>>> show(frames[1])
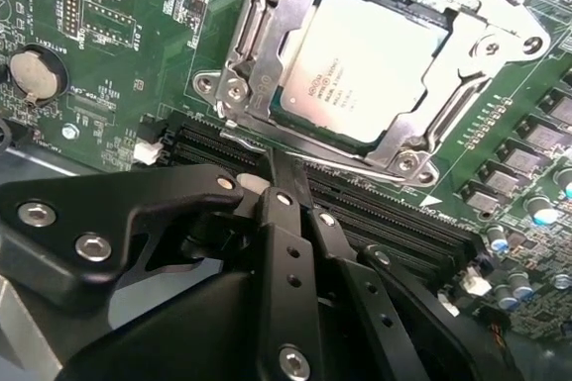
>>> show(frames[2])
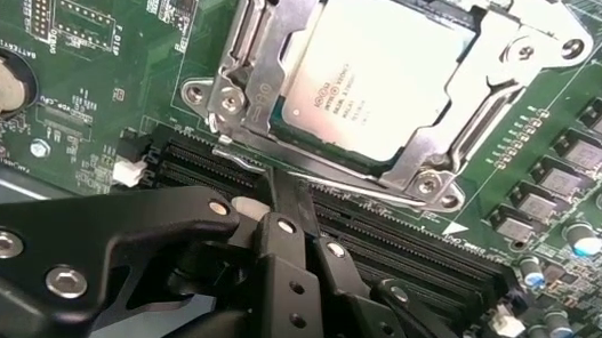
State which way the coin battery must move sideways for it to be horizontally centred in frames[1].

Right

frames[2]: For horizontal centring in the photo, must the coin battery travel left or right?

Right

